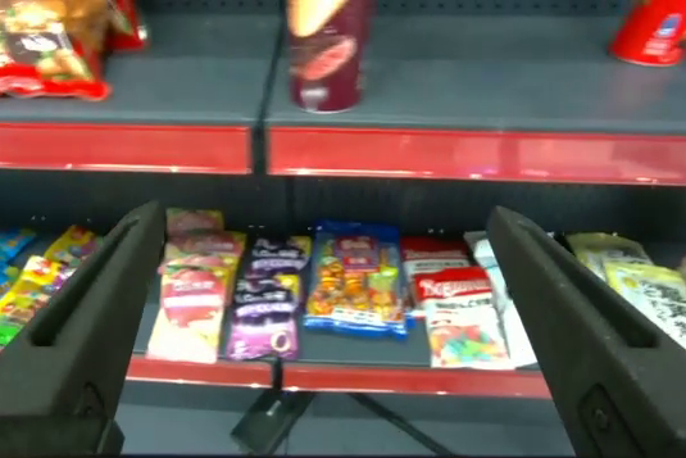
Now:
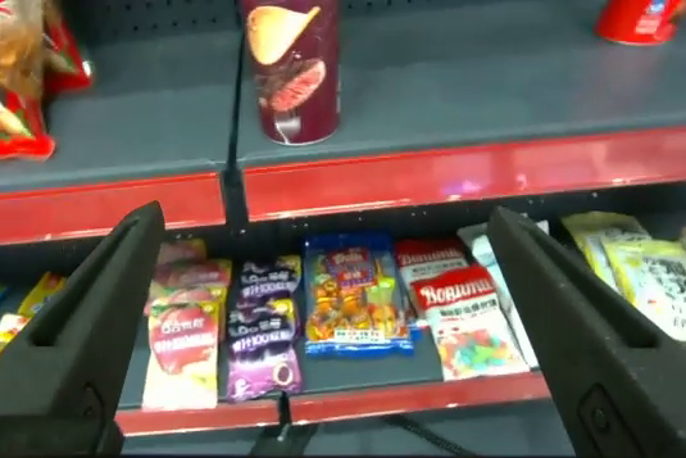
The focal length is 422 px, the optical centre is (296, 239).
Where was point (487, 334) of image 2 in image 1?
[478, 330]
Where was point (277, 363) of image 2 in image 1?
[276, 331]
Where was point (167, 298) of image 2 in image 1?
[182, 260]
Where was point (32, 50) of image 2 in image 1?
[98, 9]
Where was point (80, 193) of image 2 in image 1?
[126, 131]
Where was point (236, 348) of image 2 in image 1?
[240, 313]
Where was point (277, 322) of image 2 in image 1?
[281, 295]
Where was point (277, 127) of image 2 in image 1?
[304, 95]
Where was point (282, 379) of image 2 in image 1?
[279, 345]
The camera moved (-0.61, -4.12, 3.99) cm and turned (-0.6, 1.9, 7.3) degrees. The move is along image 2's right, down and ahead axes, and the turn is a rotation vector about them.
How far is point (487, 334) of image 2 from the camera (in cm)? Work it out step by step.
Same point in image 1: (478, 330)
Lens distortion: small
Without the rotation = (478, 330) rotated by (0.6, -1.9, -7.3) degrees = (471, 302)
Disparity in y = 302 - 334 = -32 px
Pixels from centre = 302 - 239 = 63 px
Depth = (focal length * move down - pixels from centre * move ahead) / disparity = (422 * (-4.12) - 63 * 3.99) / (-32) = (-1738.64 - 251.37) / (-32) = -1990.01 / (-32) = 62.2 cm
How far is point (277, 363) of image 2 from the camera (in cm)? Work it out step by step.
Same point in image 1: (276, 331)
Lens distortion: small
Without the rotation = (276, 331) rotated by (0.6, -1.9, -7.3) degrees = (274, 329)
Disparity in y = 329 - 363 = -34 px
Pixels from centre = 329 - 239 = 90 px
Depth = (focal length * move down - pixels from centre * move ahead) / disparity = (422 * (-4.12) - 90 * 3.99) / (-34) = (-1738.64 - 359.1) / (-34) = -2097.74 / (-34) = 61.7 cm
